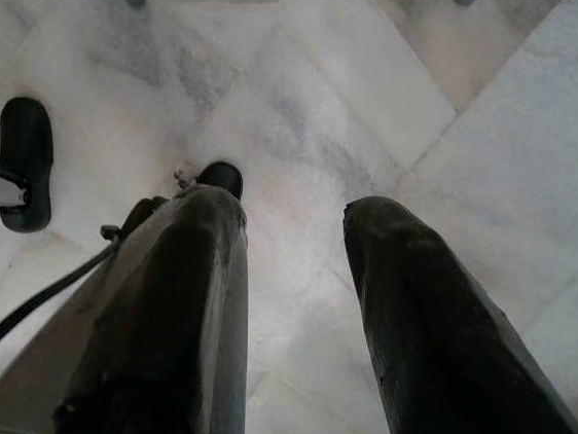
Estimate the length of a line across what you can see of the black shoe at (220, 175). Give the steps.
Actual span ~ 6.1 cm
Opposite edges: (205, 169), (242, 185)
Apparent span = sqrt((242 - 205)**2 + (185 - 169)**2) = 40 px
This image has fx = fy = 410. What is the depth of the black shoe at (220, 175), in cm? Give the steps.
Distance = focal length * actual span / apparent span = 410 * 6.1 / 40 = 62.5 cm
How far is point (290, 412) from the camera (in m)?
0.696
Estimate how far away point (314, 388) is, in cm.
69.2
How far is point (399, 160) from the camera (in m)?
0.648
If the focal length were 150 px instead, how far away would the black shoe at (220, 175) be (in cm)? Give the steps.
Distance = focal length * actual span / apparent span = 150 * 6.1 / 40 = 22.9 cm
